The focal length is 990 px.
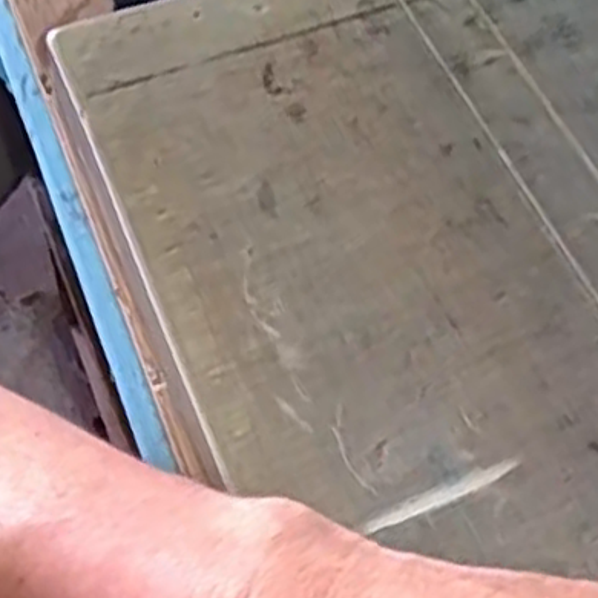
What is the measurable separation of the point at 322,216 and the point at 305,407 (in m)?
0.064

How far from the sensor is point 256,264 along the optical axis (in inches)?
11.94

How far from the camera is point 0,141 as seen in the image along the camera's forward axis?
73.6cm

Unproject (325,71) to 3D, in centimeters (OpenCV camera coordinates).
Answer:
(0.9, -8.0, 34.2)

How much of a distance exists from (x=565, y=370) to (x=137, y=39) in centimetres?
18.5

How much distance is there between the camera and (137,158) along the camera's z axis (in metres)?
0.321

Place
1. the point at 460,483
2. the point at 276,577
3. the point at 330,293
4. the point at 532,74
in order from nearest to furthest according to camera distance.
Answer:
the point at 276,577 < the point at 460,483 < the point at 330,293 < the point at 532,74

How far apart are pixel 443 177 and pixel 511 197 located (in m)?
0.022

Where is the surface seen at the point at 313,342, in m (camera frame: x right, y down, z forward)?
(0.004, 0.013, 0.290)

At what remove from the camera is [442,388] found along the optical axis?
28.2 centimetres

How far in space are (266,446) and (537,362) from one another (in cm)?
8.2

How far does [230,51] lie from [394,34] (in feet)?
0.197

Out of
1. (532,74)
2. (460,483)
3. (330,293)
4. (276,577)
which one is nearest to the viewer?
(276,577)

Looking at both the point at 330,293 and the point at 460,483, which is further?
the point at 330,293

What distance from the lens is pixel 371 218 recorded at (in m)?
0.311

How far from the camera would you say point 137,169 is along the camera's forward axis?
0.319 metres

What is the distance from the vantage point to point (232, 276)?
0.988ft

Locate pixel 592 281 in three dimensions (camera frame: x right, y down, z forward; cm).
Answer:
(8.9, -0.5, 30.1)

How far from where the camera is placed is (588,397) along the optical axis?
282 mm

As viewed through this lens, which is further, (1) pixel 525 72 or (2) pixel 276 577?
(1) pixel 525 72

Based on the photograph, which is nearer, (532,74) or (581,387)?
(581,387)

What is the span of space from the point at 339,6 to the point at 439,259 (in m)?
0.112

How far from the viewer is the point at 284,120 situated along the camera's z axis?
1.081 feet
